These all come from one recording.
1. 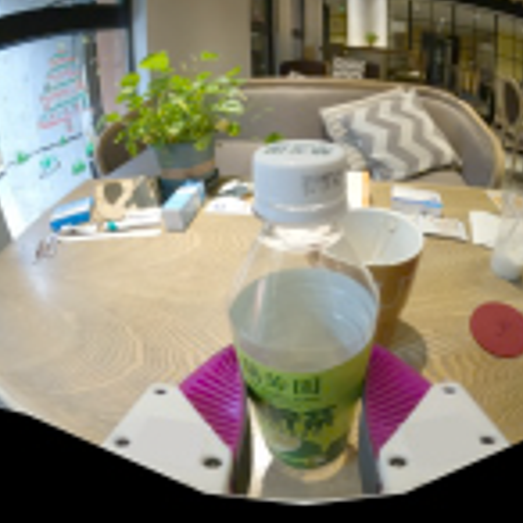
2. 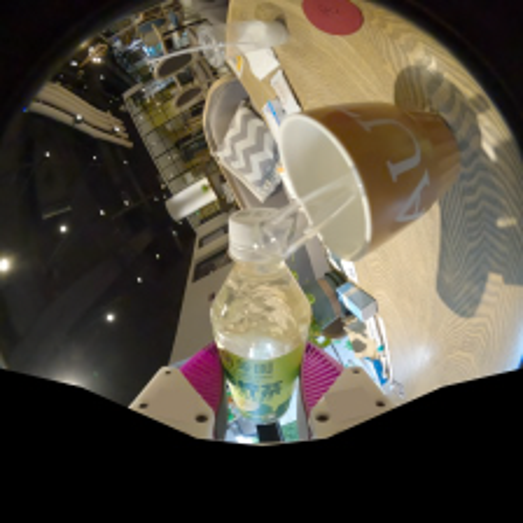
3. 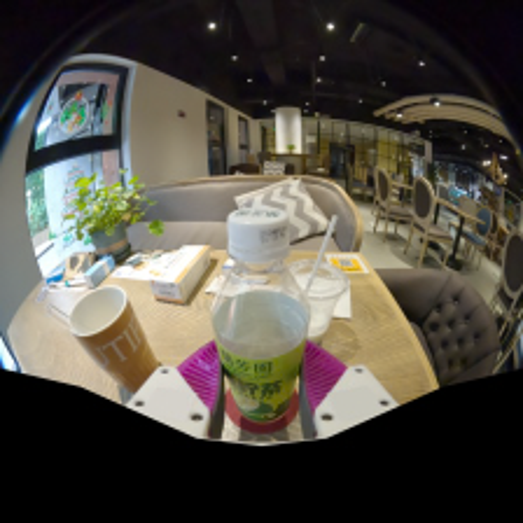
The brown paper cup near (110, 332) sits 14.3 cm from the camera.
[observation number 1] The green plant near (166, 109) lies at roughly 51.1 cm from the camera.
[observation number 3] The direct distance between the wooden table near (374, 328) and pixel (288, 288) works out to 29.1 cm.
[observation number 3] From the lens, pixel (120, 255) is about 52.4 cm away.
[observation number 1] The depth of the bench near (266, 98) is 140.6 cm.
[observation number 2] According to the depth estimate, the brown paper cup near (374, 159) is 6.5 cm from the camera.
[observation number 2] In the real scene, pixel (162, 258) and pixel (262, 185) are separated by 395.6 cm, point to point.
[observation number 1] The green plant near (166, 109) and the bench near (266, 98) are 105.8 cm apart.
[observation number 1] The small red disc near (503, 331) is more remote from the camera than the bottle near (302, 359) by 18.4 cm.
